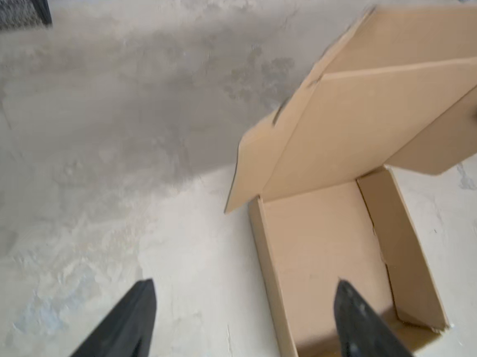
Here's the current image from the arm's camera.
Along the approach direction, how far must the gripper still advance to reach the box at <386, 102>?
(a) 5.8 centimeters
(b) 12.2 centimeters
b
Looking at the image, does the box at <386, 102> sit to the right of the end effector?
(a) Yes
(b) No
a
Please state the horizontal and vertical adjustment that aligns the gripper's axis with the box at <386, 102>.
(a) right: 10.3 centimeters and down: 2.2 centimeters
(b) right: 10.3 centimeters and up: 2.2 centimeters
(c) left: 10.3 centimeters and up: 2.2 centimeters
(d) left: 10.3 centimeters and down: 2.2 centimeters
b
